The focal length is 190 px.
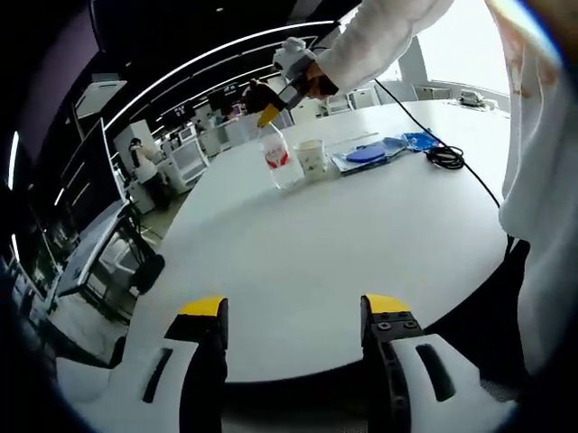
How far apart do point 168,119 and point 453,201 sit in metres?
3.85

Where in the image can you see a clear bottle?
(278, 155)

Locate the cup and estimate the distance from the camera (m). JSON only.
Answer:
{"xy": [311, 158], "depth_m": 0.384}

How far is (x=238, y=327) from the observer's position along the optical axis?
0.20 metres

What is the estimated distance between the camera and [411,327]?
0.207ft

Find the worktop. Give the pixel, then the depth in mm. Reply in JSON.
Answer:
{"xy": [361, 262], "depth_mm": 223}

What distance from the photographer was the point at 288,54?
0.26 metres

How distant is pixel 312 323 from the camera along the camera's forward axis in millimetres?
179

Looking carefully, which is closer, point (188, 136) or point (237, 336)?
point (237, 336)

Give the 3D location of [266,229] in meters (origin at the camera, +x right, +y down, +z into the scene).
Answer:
(-0.049, 0.026, 0.334)

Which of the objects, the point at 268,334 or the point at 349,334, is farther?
the point at 268,334

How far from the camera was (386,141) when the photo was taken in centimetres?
46.6

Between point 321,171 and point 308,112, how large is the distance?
3078 millimetres

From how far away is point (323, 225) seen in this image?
0.30 meters

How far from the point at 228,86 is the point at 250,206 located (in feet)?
11.26

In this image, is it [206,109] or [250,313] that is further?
[206,109]

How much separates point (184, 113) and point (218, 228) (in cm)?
339.7

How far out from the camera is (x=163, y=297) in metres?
0.26

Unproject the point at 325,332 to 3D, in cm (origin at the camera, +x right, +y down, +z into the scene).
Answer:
(3.2, 12.0, 16.7)

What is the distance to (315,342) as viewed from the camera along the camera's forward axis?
161 mm
